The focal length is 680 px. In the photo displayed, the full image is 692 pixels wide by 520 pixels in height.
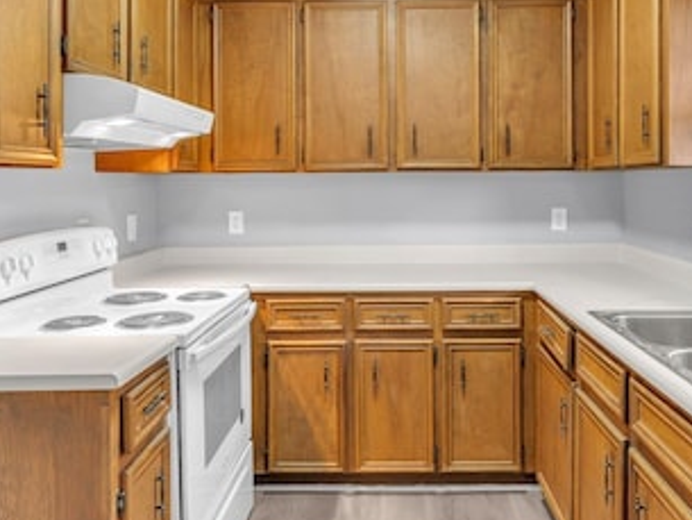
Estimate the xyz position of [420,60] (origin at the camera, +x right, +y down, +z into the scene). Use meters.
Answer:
(0.36, -0.94, 3.13)

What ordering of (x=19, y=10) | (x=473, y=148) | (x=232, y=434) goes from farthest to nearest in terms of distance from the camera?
(x=473, y=148), (x=232, y=434), (x=19, y=10)

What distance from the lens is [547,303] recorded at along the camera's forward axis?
8.57 ft

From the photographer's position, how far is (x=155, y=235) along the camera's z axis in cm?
353

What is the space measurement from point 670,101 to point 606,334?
86cm

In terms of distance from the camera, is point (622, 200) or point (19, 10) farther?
point (622, 200)

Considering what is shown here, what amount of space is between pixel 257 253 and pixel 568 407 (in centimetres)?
178

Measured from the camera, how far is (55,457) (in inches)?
64.9

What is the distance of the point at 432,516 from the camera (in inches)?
110

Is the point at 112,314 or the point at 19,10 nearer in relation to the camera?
the point at 19,10

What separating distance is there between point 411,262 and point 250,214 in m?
0.86

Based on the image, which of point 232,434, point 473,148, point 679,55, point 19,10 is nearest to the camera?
point 19,10

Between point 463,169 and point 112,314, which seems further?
point 463,169

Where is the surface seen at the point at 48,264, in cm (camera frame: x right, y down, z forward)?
(-96, 1, 232)

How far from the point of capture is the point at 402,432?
9.76ft

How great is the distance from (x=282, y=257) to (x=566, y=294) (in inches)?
59.7

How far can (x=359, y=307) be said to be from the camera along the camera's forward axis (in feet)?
9.63

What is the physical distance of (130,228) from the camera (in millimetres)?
3212

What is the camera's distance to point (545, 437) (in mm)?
2716

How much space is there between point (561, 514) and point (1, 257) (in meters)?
2.04

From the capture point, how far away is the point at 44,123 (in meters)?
1.85

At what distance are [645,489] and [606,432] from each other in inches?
10.7

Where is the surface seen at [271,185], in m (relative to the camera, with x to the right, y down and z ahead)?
(-0.37, -0.39, 3.52)
